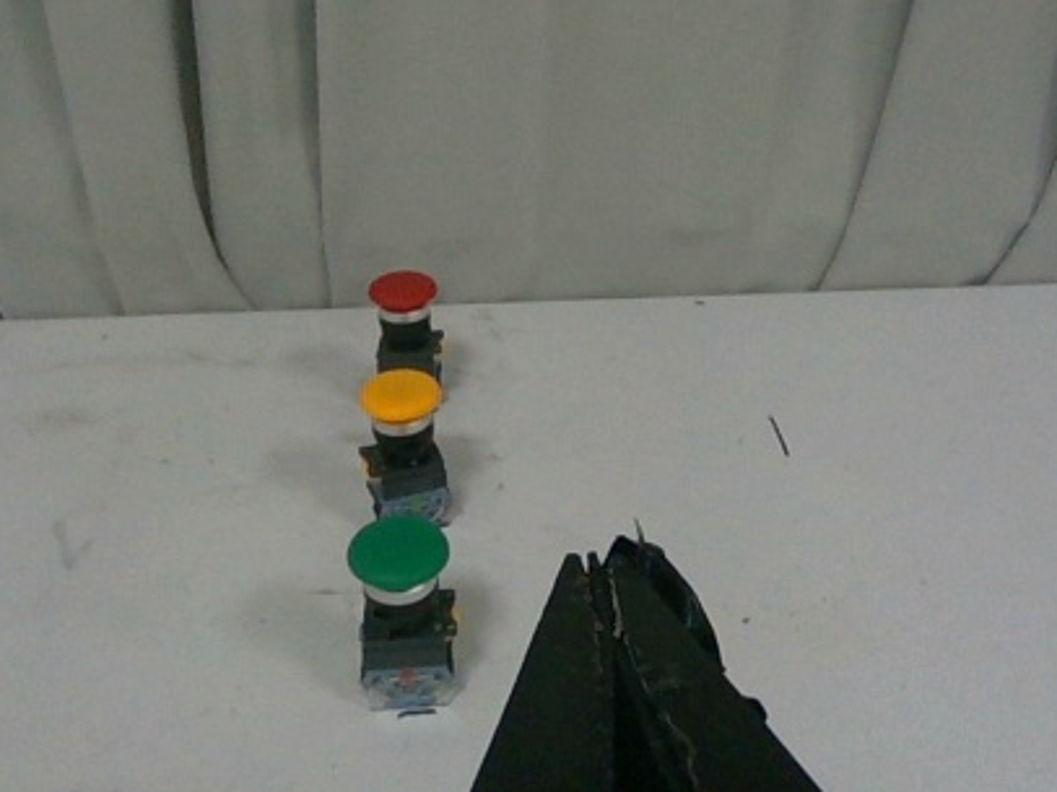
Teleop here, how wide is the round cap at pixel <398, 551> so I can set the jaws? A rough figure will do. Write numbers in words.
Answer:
Four centimetres
